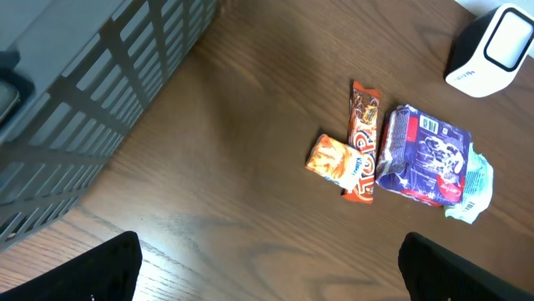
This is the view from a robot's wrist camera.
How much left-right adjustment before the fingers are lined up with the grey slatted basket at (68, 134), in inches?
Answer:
5.2 inches to the left.
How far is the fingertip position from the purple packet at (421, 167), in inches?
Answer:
13.9 inches.
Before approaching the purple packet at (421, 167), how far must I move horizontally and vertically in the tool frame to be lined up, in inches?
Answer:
8.4 inches to the right, 4.5 inches down.
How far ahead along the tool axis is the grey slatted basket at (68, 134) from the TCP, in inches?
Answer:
3.6 inches.
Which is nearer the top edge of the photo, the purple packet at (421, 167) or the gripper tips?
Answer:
The purple packet at (421, 167).
